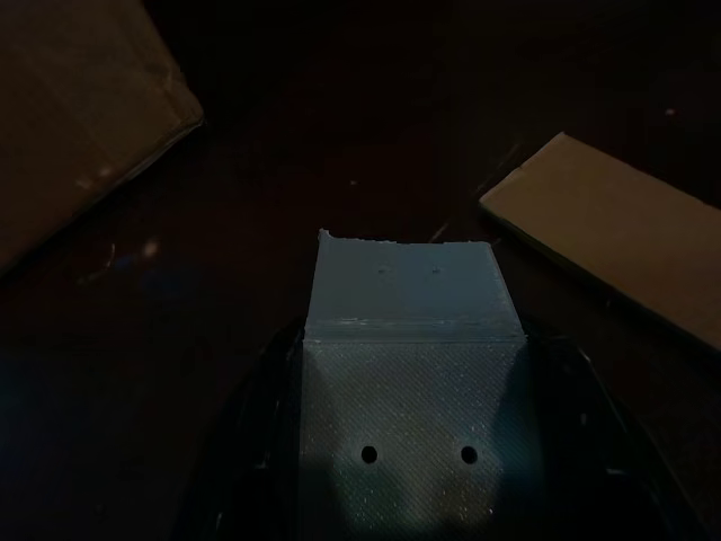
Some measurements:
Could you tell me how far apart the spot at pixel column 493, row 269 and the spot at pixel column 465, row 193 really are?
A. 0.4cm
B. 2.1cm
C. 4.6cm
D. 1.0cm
C
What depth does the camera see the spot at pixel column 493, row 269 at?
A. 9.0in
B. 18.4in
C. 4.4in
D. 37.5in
C
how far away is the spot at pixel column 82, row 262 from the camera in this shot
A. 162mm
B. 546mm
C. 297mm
A
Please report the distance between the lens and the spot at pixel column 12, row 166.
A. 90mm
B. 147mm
B
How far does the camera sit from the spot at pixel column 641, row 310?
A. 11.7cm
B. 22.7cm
A
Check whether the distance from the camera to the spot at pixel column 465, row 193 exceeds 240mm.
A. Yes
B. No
B
